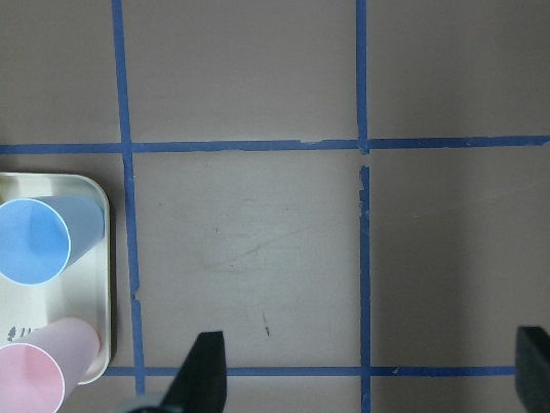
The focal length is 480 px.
Laterally, the blue cup lies away from the gripper tips by 299 mm left.
Along the camera's viewing axis, the blue cup is 474 mm out.
